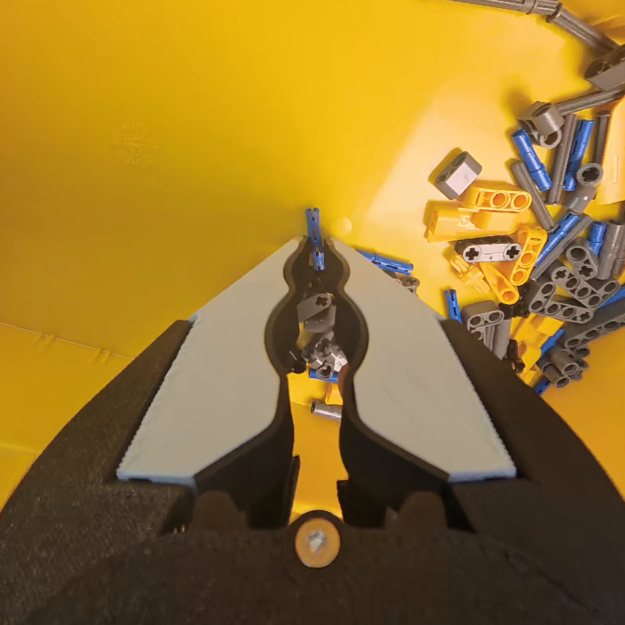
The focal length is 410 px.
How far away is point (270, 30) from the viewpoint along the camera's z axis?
0.116 meters

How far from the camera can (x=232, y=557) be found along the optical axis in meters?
0.053

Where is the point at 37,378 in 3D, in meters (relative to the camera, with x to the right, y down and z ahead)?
(-0.103, 0.024, 0.159)

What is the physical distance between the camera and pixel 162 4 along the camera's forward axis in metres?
0.112

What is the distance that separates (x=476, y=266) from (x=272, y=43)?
0.108 meters

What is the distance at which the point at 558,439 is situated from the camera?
70 millimetres

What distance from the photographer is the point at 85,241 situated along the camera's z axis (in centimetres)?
15.1

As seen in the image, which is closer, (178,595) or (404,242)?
(178,595)

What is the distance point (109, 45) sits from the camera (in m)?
0.117

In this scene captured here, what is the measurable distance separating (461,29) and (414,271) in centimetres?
8.4

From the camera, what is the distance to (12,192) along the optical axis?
14.0 cm

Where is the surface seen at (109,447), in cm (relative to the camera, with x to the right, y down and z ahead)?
(-3.3, 2.2, 7.0)

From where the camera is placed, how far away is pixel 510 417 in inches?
2.89

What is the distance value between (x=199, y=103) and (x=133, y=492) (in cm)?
11.4

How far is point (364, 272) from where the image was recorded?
112mm

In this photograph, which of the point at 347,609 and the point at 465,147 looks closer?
the point at 347,609

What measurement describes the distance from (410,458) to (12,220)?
0.156 m

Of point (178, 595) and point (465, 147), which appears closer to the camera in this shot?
point (178, 595)

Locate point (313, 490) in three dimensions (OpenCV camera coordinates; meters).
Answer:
(0.001, 0.070, 0.169)

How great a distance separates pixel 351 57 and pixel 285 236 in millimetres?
64
